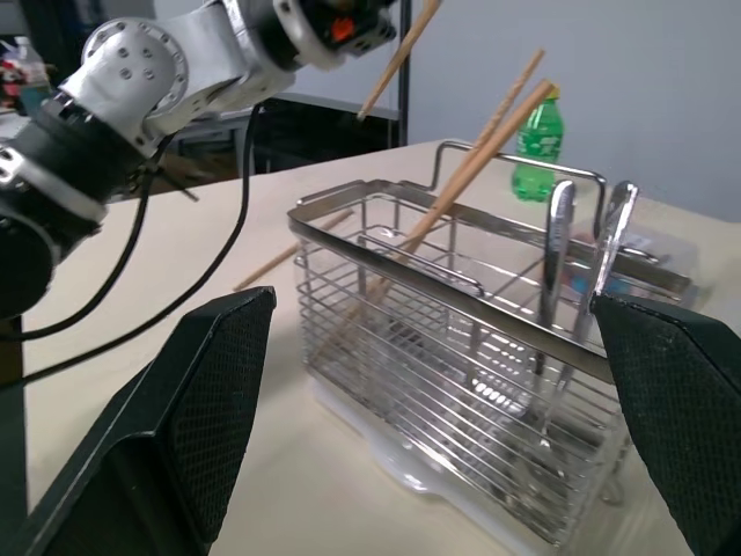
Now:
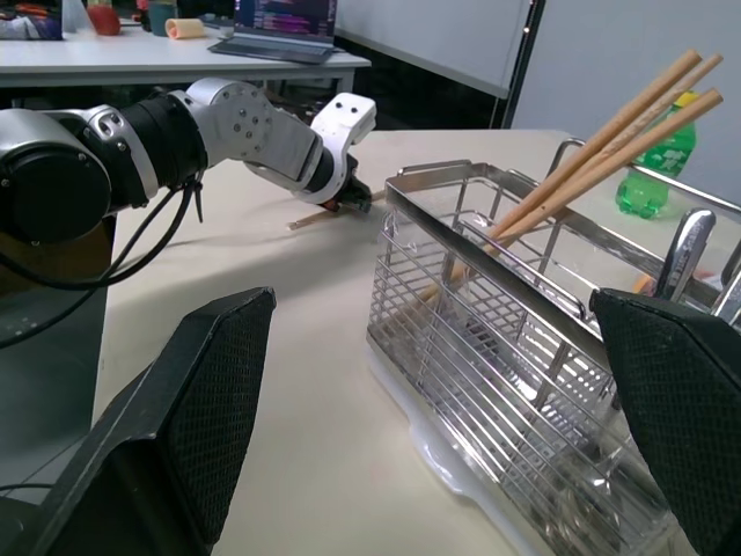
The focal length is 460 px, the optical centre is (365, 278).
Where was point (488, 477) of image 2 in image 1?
[447, 469]
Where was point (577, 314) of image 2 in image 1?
[479, 294]
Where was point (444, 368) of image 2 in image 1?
[383, 377]
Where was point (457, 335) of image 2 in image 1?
[388, 343]
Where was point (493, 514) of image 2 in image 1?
[461, 504]
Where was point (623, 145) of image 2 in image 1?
[488, 139]
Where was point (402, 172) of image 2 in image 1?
[301, 202]
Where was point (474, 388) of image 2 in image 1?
[415, 390]
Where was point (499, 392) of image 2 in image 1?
[436, 385]
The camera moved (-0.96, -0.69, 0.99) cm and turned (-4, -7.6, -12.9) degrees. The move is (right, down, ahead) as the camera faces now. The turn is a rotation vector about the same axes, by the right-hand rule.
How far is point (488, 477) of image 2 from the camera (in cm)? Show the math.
Match in image 1: (447, 469)
Lens distortion: small
Without the rotation = (447, 469) rotated by (4, 7.6, 12.9) degrees = (466, 457)
Disparity in x = 466 - 488 = -22 px
Pixels from centre = 466 - 365 = 101 px
Depth = (focal length * move right - pixels from centre * move ahead) / disparity = (460 * (-0.96) - 101 * 0.99) / (-22) = (-441.6 - 99.99) / (-22) = -541.59 / (-22) = 24.6 cm
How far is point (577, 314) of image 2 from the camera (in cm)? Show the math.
Match in image 1: (479, 294)
Lens distortion: small
Without the rotation = (479, 294) rotated by (4, 7.6, 12.9) degrees = (542, 295)
Disparity in x = 542 - 577 = -35 px
Pixels from centre = 542 - 365 = 177 px
Depth = (focal length * move right - pixels from centre * move ahead) / disparity = (460 * (-0.96) - 177 * 0.99) / (-35) = (-441.6 - 175.23) / (-35) = -616.83 / (-35) = 17.6 cm
